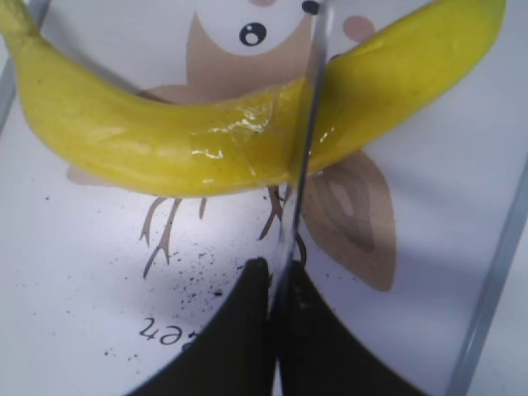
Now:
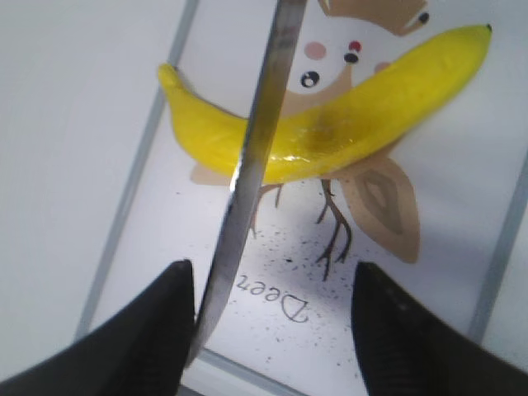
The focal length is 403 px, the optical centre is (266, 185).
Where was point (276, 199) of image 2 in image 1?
[201, 206]
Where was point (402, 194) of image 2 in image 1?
[375, 197]
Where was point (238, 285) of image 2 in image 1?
[142, 333]
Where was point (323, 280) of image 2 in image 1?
hidden
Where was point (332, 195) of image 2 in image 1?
[282, 200]
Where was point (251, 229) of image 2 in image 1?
[162, 251]
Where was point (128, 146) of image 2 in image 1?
out of view
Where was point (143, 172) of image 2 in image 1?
out of view
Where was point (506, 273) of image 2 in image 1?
[495, 297]
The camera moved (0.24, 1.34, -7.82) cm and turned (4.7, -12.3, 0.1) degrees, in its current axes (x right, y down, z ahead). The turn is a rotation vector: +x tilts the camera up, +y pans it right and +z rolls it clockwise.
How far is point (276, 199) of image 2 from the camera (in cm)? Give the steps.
Same point in image 1: (201, 206)
Lens distortion: small
Without the rotation = (201, 206) rotated by (-4.7, 12.3, -0.1) degrees = (288, 239)
Disparity in y = 239 − 199 = 40 px
Pixels from centre = 239 − 185 = 54 px
Depth = (focal length × move down − pixels from centre × move ahead) / disparity = (403 × 1.34 − 54 × (-7.82)) / 40 = (540.02 − (-422.28)) / 40 = 962.3 / 40 = 24.1 cm
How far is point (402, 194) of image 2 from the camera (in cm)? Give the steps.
Same point in image 1: (375, 197)
Lens distortion: small
Without the rotation = (375, 197) rotated by (-4.7, 12.3, -0.1) degrees = (476, 233)
Disparity in x = 476 − 402 = 74 px
Pixels from centre = 476 − 266 = 210 px
Depth = (focal length × move right − pixels from centre × move ahead) / disparity = (403 × 0.24 − 210 × (-7.82)) / 74 = (96.72 − (-1642.2)) / 74 = 1738.92 / 74 = 23.5 cm
